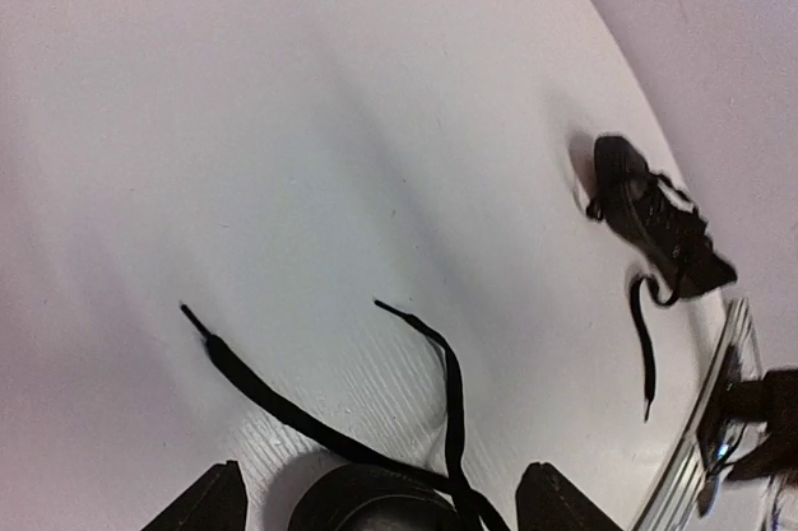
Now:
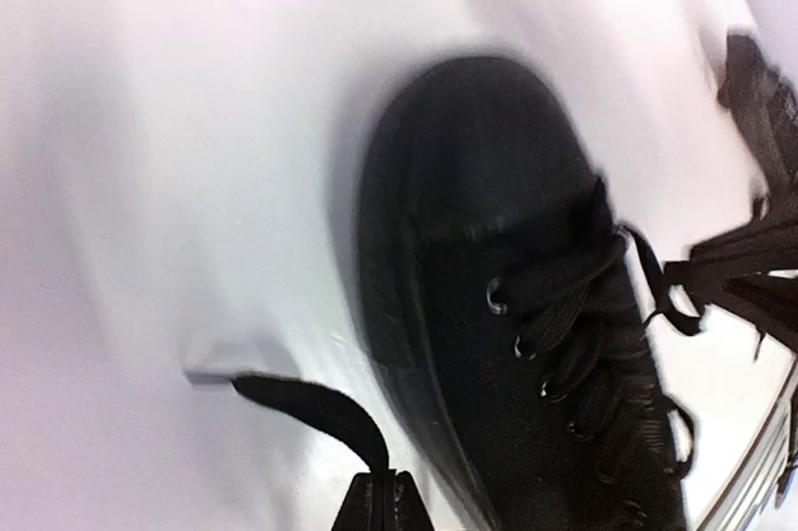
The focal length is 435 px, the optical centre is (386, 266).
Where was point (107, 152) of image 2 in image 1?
[112, 472]
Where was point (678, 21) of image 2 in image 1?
[546, 147]
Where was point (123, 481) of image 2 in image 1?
out of view
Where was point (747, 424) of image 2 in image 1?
[648, 470]
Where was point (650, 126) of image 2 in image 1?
[510, 290]
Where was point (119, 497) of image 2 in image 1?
out of view
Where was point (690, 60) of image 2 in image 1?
[557, 187]
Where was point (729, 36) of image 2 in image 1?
[598, 146]
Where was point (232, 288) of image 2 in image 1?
out of view
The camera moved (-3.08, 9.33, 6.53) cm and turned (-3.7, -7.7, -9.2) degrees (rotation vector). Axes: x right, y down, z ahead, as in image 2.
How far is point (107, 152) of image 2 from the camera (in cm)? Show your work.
In image 1: (112, 472)
Lens distortion: too large to triangulate
Depth by eye ≈ 10.3 cm
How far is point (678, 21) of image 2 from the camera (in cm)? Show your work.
In image 1: (546, 147)
Lens distortion: too large to triangulate
Depth by eye ≈ 24.2 cm
